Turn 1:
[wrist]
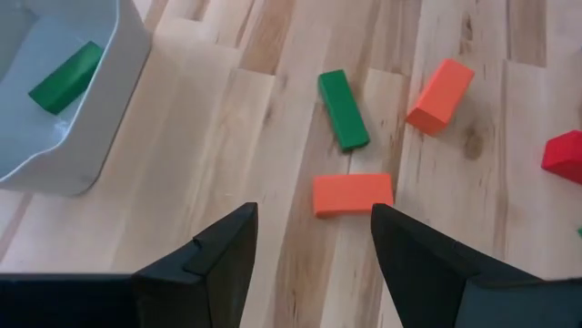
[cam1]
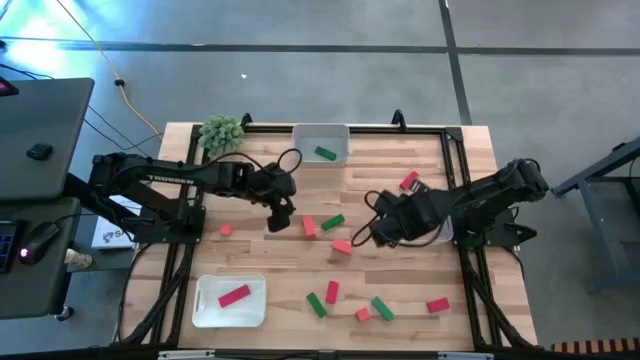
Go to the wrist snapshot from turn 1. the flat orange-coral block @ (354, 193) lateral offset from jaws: right by 37 millimeters
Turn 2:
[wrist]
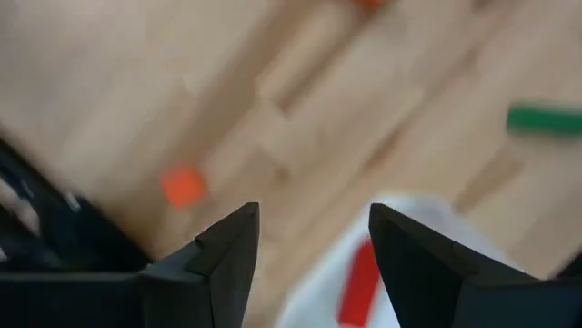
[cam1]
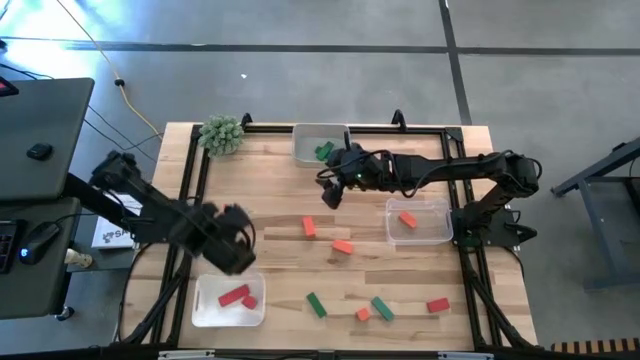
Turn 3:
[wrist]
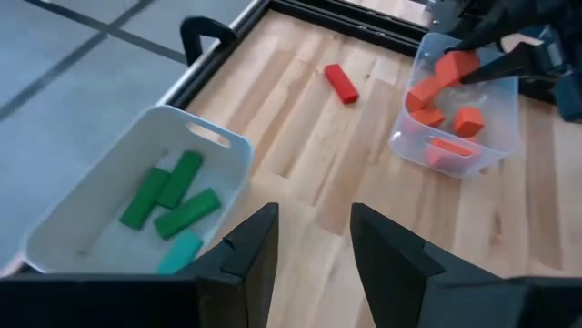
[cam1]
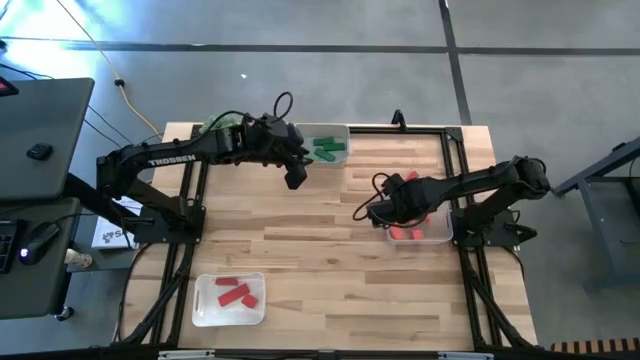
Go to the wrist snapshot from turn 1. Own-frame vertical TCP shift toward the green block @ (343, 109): up
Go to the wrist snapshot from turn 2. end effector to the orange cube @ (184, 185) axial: 188 millimeters
